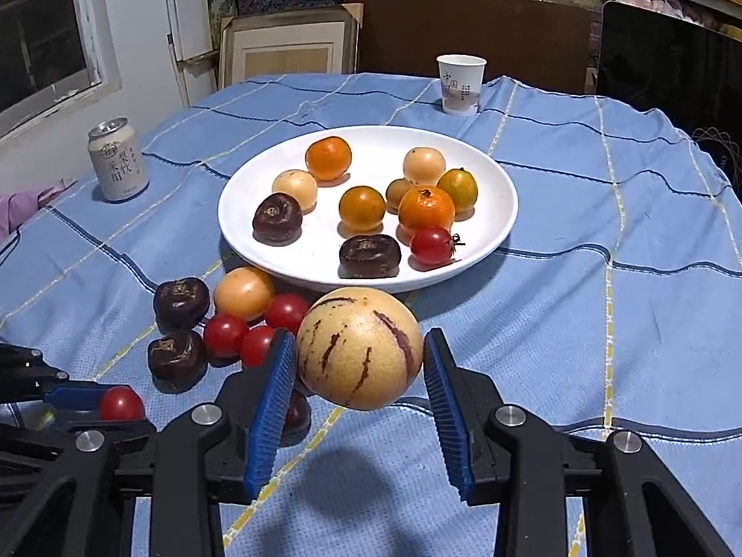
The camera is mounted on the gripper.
Input: How does the white drink can near column 116, row 156 compare with the pale round fruit near column 359, row 345 in distance from the camera? Answer farther or closer.
Output: farther
Input: Does the paper cup near column 461, row 74 have to move farther from or closer to the camera to get to the pale round fruit near column 359, row 345?
Output: closer
Input: Is the white oval plate near column 377, row 144 closer to the camera than the pale round fruit near column 359, row 345? Answer closer if so, farther if not.
Output: farther
Input: Which horizontal direction in the frame leads the pale round fruit near column 359, row 345 to the white drink can near column 116, row 156?
Output: left
Input: To put the white drink can near column 116, row 156 where the white oval plate near column 377, row 144 is, should it go right or left in the photo?
Output: right
Input: Moving the paper cup near column 461, row 74 toward the white drink can near column 116, row 156: is that a move to the left or to the right in this view?
Output: left
